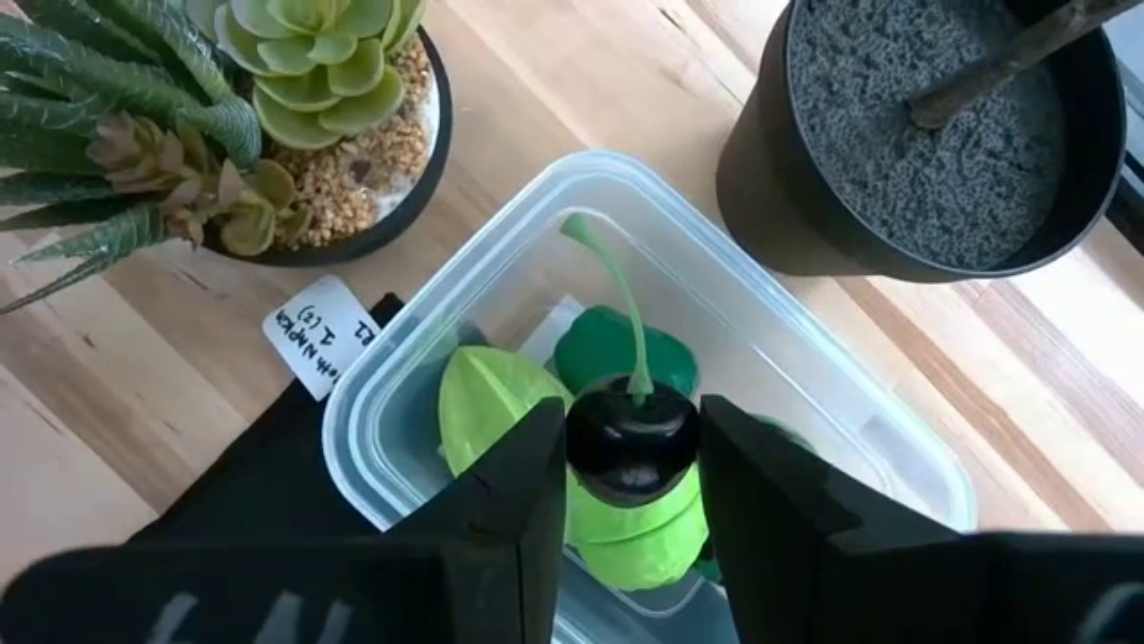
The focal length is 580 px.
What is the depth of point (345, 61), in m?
0.170
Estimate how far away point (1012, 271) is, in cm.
17.4
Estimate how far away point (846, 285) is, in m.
0.276
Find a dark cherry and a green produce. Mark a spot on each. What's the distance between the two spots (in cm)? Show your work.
Dark cherry: at (630, 444), depth: about 9.8 cm
Green produce: at (487, 401), depth: about 19.4 cm
Difference in the image plane: about 4.1 cm
Depth difference = 19.4 - 9.8 = 9.6 cm
Total distance = sqrt(difference in the image plane^2 + depth difference^2) = sqrt(4.1^2 + 9.6^2) = 10.4 cm
